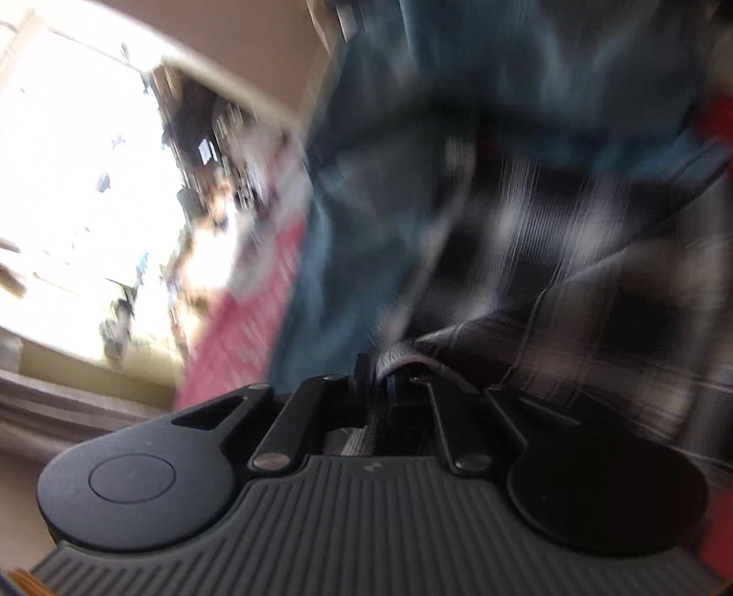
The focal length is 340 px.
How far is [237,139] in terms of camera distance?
4.839 ft

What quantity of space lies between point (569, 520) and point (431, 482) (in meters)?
0.026

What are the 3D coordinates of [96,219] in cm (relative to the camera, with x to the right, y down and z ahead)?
(-219.9, -70.9, 198.6)

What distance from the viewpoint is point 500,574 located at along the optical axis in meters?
0.034

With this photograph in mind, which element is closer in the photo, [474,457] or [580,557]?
[580,557]

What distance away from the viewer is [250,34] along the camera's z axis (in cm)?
89.6

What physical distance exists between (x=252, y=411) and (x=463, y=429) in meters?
0.051

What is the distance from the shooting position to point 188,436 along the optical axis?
6.2 centimetres

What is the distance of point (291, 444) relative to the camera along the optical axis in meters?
0.065

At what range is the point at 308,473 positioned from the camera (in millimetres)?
56

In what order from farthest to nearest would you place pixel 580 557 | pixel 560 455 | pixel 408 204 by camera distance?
pixel 408 204
pixel 560 455
pixel 580 557

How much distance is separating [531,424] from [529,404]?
1.3 centimetres

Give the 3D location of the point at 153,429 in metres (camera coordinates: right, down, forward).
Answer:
(-0.050, 0.027, 0.062)

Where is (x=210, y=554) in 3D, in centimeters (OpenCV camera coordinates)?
(-2.4, 3.6, 3.6)

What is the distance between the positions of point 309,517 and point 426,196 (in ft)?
0.797

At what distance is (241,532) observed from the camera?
0.136 feet

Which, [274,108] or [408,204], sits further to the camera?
[274,108]

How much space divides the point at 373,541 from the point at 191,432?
46mm

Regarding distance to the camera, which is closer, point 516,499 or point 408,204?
point 516,499

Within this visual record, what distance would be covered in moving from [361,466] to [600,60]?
20.2 cm

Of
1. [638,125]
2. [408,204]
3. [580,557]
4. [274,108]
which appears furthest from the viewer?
[274,108]

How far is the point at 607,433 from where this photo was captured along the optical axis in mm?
60

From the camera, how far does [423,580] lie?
35 mm
